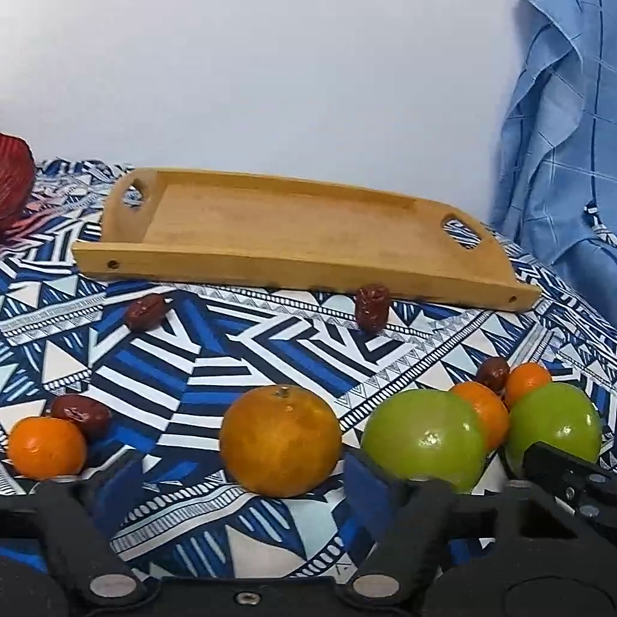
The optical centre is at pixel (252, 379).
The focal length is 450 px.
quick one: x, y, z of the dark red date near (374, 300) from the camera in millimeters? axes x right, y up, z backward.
(82, 30, -279)
